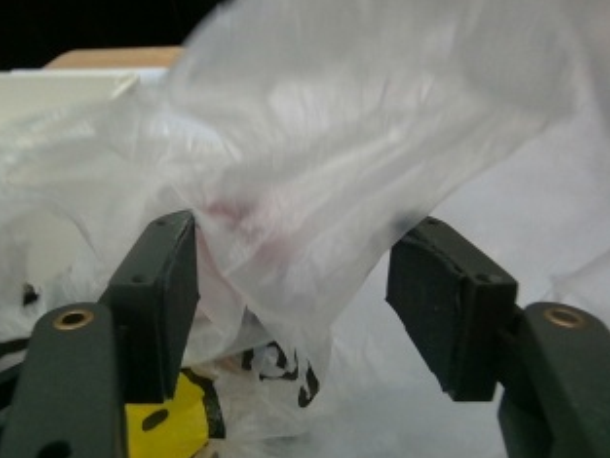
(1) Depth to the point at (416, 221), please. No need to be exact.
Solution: 102 mm
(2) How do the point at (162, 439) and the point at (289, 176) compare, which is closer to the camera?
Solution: The point at (289, 176)
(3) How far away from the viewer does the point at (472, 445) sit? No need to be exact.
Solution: 195 mm
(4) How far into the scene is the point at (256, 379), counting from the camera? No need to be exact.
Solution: 209 mm
